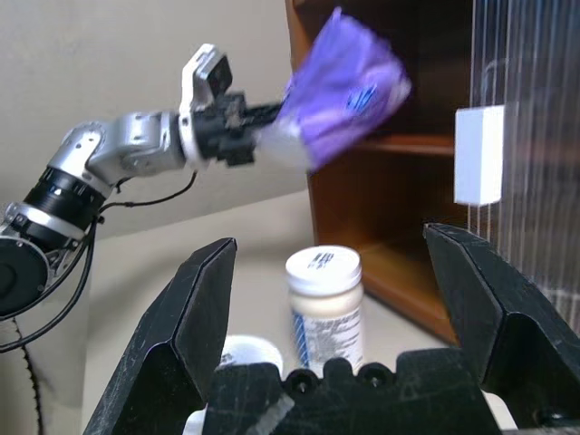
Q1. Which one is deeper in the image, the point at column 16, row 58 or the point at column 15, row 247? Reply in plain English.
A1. The point at column 16, row 58 is deeper.

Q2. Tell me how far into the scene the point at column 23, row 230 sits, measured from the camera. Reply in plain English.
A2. Approximately 297mm.

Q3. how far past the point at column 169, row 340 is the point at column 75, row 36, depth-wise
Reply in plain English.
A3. Just about 691mm.

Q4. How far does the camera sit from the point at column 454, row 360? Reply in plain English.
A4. 59mm.

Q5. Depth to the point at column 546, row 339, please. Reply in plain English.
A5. Estimated at 61mm.

